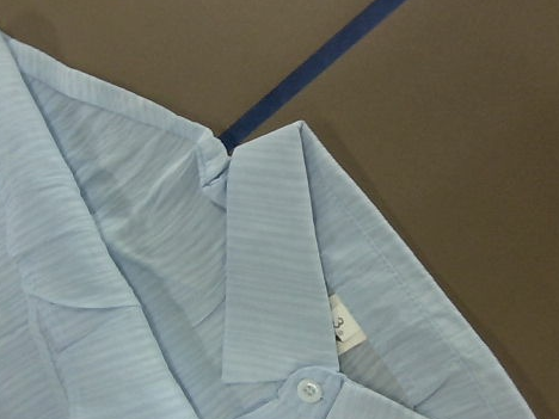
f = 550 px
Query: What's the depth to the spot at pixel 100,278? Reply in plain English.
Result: Looks like 29.9 cm.
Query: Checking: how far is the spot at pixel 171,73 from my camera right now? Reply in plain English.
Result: 28.5 cm or so.
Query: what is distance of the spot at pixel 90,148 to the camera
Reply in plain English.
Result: 30.0 cm from the camera.
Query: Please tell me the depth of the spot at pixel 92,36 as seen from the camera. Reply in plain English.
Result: I'd estimate 30.0 cm.
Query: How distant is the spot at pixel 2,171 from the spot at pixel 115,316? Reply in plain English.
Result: Looks like 11.1 cm.
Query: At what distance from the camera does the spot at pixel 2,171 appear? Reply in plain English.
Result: 31.8 cm from the camera.
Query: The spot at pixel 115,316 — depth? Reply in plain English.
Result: Approximately 29.7 cm.
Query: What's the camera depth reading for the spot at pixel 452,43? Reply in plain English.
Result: It's roughly 24.5 cm from the lens.
